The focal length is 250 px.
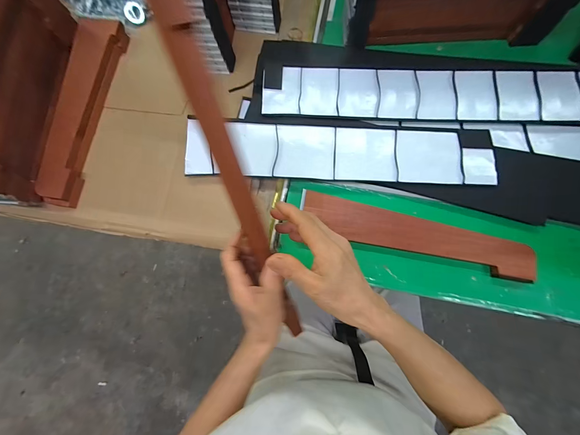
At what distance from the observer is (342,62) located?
45.2 centimetres

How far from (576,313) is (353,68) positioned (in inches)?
20.07

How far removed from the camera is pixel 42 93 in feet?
1.379

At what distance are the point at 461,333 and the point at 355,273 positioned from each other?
40.24 inches

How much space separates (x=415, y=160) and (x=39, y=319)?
1.599m

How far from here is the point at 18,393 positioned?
3.377 ft

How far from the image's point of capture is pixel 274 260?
217 mm

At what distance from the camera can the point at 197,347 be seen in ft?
3.299

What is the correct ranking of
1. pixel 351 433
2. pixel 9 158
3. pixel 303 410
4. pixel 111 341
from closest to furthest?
pixel 351 433, pixel 303 410, pixel 9 158, pixel 111 341

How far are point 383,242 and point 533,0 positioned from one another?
455mm

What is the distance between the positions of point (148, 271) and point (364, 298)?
111.4 centimetres

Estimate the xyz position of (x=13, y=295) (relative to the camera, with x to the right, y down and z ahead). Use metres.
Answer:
(-1.296, 0.365, 1.170)

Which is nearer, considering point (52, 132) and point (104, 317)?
point (52, 132)

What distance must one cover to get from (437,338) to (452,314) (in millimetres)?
110

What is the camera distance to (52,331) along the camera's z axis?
3.428ft

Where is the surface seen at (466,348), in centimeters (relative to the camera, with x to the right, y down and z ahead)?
(66.9, 49.7, 94.6)

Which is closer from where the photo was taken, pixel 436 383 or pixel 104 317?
pixel 436 383

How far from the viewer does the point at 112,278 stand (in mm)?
1082

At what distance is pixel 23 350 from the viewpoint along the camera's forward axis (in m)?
1.072

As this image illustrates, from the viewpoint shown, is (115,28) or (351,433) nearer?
(351,433)

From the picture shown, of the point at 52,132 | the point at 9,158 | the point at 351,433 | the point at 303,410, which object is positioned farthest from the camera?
the point at 52,132

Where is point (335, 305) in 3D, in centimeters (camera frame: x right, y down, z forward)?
(4.1, 7.9, 22.5)

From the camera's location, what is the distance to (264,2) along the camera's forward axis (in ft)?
1.408
